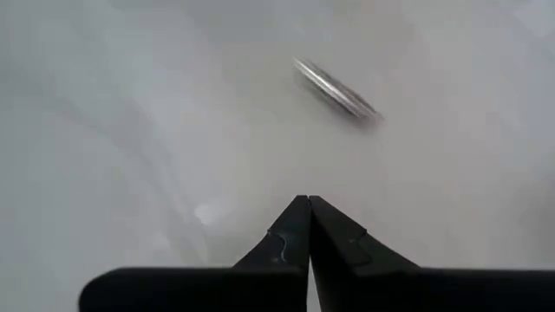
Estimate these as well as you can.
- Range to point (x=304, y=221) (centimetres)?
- 7.9 centimeters
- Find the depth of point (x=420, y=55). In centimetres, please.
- 19.5 centimeters
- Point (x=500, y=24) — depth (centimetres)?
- 19.7 centimeters
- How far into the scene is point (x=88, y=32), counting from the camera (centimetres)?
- 21.7 centimeters
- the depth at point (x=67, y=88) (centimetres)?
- 20.6 centimeters
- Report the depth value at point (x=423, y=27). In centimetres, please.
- 20.0 centimeters
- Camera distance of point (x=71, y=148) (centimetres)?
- 19.3 centimeters
